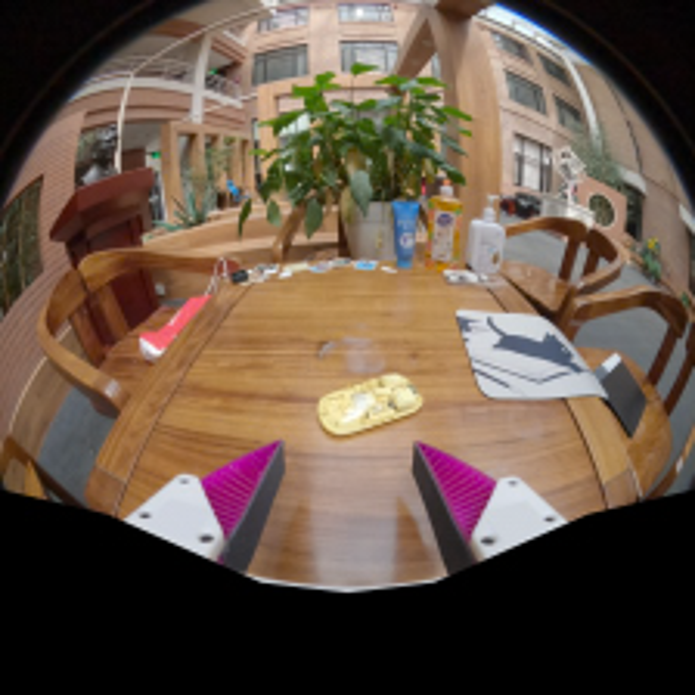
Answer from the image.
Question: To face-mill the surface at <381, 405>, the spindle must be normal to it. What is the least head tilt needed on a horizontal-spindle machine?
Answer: approx. 72°

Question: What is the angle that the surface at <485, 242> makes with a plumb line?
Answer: approx. 1°

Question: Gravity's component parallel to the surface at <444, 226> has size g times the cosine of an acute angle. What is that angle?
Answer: approx. 0°

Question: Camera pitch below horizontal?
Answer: approx. 37°

